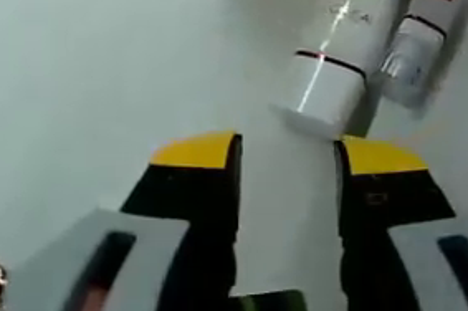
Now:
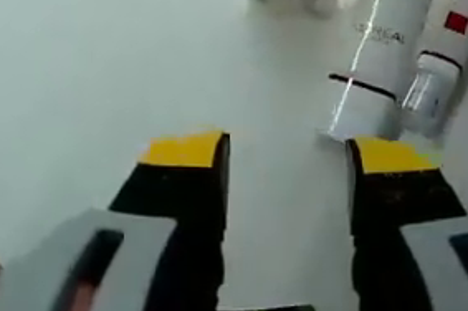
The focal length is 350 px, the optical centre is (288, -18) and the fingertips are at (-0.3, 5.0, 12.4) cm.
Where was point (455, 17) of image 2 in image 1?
out of view
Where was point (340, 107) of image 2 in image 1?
[311, 86]
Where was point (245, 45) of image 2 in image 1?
[218, 16]
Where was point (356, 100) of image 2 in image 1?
[327, 77]
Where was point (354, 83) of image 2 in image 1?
[326, 60]
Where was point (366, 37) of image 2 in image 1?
[339, 18]
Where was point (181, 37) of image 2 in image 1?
[154, 12]
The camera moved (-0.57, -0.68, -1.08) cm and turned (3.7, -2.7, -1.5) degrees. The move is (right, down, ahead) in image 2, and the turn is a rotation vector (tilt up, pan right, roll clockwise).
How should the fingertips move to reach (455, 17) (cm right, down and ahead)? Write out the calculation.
Match in image 1: out of view, so can't triangulate
Estimated depth ≈ 21.0 cm
Right of the camera ≈ 10.9 cm
Down from the camera ≈ 2.3 cm
Offset = (right, down, depth) − fingertips = (10.9, 2.3, 21.0) − (-0.3, 5.0, 12.4) = (11.2, -2.7, 8.6) cm
Between the fingers? no
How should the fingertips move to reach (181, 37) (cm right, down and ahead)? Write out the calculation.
Match in image 1: (154, 12)
Lens distortion: too large to triangulate
Estimated depth ≈ 26.5 cm
Right of the camera ≈ -8.5 cm
Down from the camera ≈ 4.3 cm
Offset = (right, down, depth) − fingertips = (-8.5, 4.3, 26.5) − (-0.3, 5.0, 12.4) = (-8.2, -0.7, 14.1) cm
Between the fingers? no
